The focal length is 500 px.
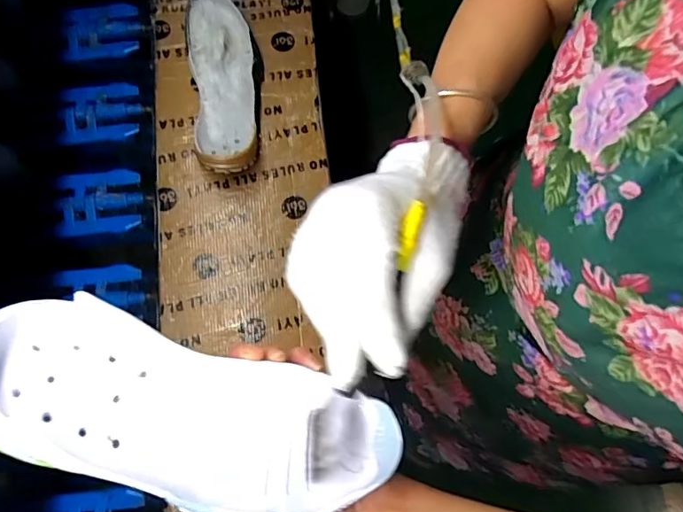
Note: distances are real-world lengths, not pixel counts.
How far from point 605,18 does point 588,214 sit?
0.275 feet

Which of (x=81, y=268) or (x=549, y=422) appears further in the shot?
(x=81, y=268)

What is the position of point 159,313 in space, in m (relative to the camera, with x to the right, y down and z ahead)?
(-0.233, 0.073, 0.618)

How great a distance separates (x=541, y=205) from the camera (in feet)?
0.846

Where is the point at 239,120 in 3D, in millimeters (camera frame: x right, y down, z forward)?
(-139, -183, 657)

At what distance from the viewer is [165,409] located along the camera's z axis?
0.270 metres

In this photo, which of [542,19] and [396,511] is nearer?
[396,511]

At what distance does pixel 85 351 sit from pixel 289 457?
13.3cm

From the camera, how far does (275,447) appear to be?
0.297 metres

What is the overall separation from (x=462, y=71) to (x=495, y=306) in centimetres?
17.7

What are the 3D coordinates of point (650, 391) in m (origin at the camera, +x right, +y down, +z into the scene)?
(0.137, 0.060, 0.238)

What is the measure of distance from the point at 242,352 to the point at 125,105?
1.859 feet

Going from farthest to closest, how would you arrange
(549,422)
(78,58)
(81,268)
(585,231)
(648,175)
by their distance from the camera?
(78,58), (81,268), (549,422), (585,231), (648,175)

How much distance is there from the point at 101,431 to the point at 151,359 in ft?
0.146

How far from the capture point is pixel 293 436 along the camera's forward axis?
30.6 cm

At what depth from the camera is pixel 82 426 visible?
246 mm

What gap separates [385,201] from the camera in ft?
0.874

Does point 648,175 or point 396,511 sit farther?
point 396,511

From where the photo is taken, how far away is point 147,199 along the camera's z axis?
0.684m

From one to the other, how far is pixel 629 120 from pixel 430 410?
429 mm

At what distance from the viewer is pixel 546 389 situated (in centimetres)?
38.6

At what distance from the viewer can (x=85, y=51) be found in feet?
2.436

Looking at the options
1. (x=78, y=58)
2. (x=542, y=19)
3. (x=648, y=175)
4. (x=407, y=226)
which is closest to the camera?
(x=648, y=175)
